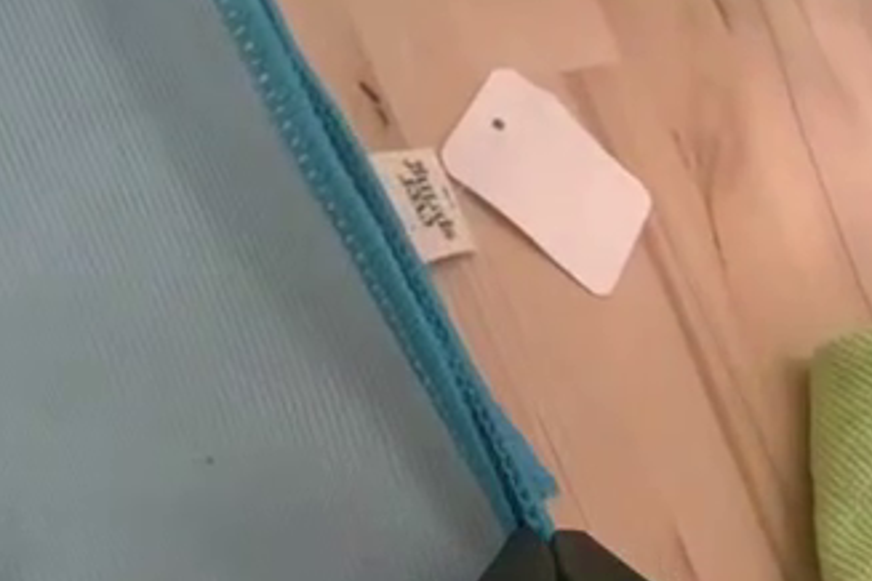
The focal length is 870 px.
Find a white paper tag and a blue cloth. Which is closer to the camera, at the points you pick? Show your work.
White paper tag: at (521, 155), depth ≈ 19.2 cm
Blue cloth: at (65, 467), depth ≈ 13.5 cm
Compare the depths: 13.5 < 19.2
Answer: blue cloth
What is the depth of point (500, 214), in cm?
18.6
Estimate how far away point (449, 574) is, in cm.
16.2
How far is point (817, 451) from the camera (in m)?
0.207
